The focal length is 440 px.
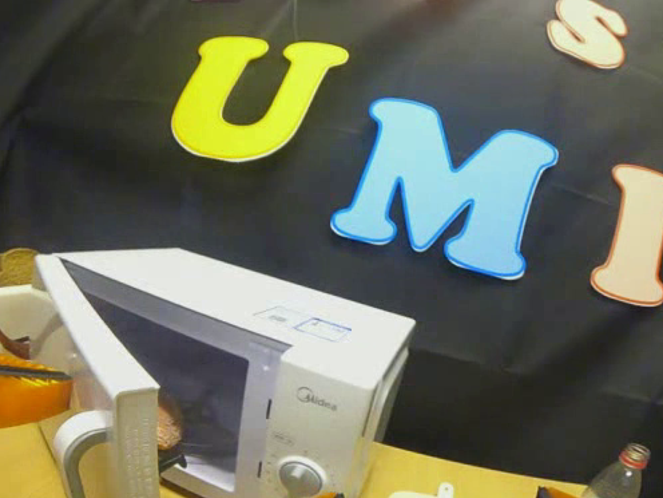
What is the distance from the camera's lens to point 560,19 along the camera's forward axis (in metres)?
0.735

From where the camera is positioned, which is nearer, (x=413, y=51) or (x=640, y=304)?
(x=640, y=304)

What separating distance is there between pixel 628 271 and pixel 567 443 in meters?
0.393

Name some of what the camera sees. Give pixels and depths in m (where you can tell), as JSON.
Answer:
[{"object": "microwave", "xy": [290, 351], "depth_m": 0.320}, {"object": "door", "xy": [110, 391]}]

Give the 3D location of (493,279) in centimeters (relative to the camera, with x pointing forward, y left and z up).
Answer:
(69.2, -27.8, -5.5)

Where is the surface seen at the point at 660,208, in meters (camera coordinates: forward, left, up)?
(0.641, -0.616, 0.120)

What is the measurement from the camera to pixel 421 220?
0.725 metres

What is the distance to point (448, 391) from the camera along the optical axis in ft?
2.258

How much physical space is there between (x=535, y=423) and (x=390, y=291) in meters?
0.385

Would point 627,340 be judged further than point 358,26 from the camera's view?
No

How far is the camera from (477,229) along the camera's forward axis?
70.3 centimetres

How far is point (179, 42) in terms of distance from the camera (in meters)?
0.866

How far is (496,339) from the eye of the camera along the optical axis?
0.679m

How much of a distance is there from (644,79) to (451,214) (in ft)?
1.905

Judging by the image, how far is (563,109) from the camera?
2.323 feet

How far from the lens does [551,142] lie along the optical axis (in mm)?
704

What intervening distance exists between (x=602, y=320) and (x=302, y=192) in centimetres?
60.5
